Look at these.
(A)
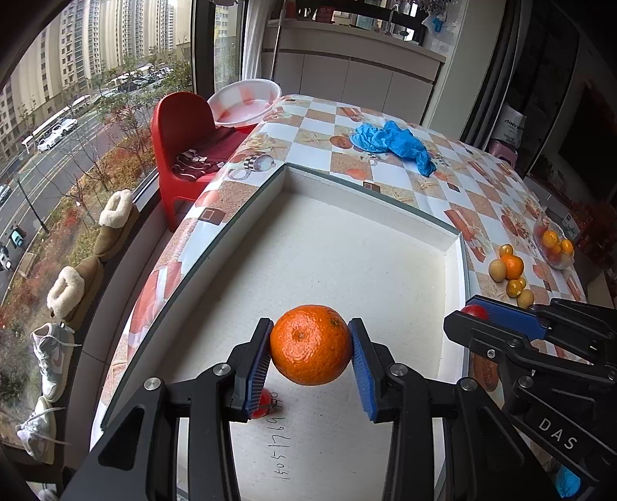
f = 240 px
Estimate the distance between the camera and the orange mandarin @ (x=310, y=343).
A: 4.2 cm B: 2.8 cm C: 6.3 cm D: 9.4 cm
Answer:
D
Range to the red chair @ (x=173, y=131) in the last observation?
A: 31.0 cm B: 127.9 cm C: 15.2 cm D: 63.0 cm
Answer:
D
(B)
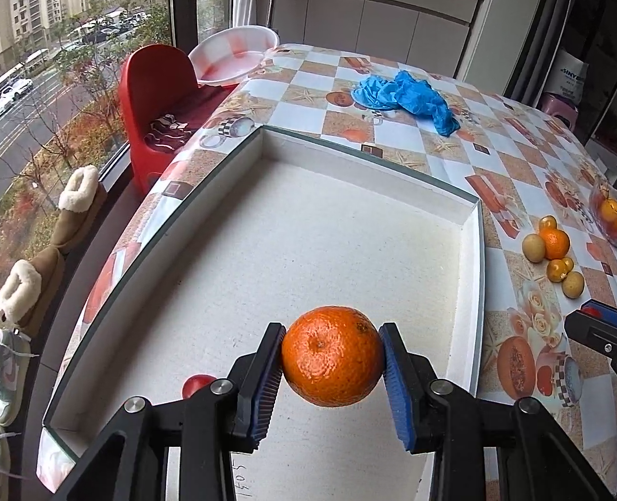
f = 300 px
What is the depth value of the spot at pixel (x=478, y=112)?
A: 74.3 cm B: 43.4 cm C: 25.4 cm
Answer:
B
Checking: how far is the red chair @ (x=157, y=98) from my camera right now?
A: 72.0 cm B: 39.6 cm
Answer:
A
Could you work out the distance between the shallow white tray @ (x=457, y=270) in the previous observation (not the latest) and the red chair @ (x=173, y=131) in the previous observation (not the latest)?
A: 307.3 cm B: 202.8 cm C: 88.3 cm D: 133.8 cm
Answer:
C
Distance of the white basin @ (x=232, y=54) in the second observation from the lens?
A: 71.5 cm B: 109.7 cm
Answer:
B
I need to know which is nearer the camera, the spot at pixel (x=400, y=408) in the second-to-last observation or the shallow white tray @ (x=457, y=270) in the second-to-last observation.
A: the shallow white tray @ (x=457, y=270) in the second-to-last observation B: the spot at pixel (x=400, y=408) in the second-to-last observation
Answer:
B
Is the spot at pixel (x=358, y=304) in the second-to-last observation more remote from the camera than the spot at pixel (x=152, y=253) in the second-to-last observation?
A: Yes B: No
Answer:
B
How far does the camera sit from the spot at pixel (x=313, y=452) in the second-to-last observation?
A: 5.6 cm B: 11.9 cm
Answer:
B
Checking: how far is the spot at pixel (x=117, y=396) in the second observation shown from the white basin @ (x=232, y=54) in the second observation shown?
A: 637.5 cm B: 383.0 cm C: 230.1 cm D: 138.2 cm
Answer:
D
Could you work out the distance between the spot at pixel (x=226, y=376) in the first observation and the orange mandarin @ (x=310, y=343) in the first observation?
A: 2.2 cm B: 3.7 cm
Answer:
B
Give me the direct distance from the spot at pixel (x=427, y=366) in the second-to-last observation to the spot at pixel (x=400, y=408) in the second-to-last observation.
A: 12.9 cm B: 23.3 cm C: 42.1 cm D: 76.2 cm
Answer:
A
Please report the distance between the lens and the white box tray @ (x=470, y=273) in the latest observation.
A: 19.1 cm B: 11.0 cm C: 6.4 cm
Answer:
A
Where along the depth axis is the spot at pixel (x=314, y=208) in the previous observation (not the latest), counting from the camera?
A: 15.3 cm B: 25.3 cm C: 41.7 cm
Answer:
B
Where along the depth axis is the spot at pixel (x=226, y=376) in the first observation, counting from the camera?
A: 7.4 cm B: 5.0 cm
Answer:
A
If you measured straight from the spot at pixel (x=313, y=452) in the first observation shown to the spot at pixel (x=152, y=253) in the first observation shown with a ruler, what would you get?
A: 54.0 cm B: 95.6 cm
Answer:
B
